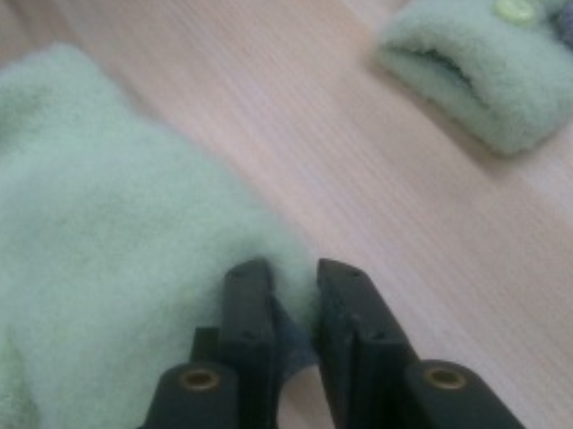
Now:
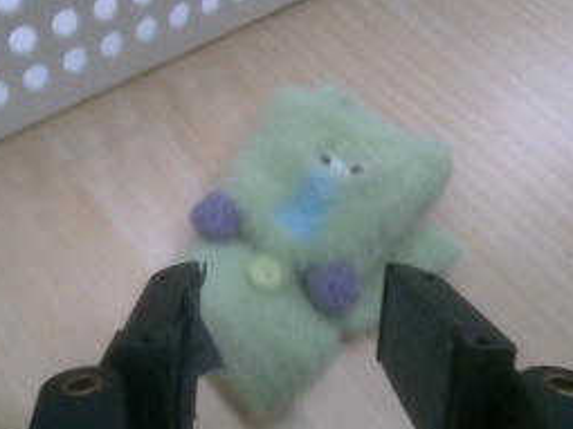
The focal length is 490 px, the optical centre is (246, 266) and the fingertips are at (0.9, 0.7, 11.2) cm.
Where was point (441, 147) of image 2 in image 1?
out of view
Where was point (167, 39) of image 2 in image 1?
out of view
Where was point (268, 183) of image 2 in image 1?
out of view
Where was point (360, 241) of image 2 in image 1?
out of view
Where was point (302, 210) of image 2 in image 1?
out of view
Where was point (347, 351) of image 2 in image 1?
out of view
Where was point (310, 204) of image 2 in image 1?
out of view
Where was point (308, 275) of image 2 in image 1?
[561, 14]
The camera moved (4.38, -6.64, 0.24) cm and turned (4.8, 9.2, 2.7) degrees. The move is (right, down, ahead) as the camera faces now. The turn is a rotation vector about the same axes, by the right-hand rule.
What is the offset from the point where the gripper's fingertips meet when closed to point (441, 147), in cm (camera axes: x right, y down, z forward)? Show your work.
Same point in image 1: out of view, so can't triangulate
Estimated depth ≈ 18.7 cm
Right of the camera = (x − centre x) × depth / focal length = (441 − 246) × 18.7 / 490 = 7.4 cm
Down from the camera = (y − centre y) × depth / focal length = (147 − 266) × 18.7 / 490 = -4.5 cm
Offset = (right, down, depth) − fingertips = (7.4, -4.5, 18.7) − (0.9, 0.7, 11.2) = (6.5, -5.2, 7.5) cm
Would the fingertips close on that exact spot? no
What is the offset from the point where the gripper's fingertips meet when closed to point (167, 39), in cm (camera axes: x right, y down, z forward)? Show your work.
Same point in image 1: out of view, so can't triangulate
Estimated depth ≈ 19.4 cm
Right of the camera = (x − centre x) × depth / focal length = (167 − 246) × 19.4 / 490 = -3.1 cm
Down from the camera = (y − centre y) × depth / focal length = (39 − 266) × 19.4 / 490 = -9.0 cm
Offset = (right, down, depth) − fingertips = (-3.1, -9.0, 19.4) − (0.9, 0.7, 11.2) = (-4.0, -9.7, 8.2) cm
Would the fingertips close on that exact spot? no
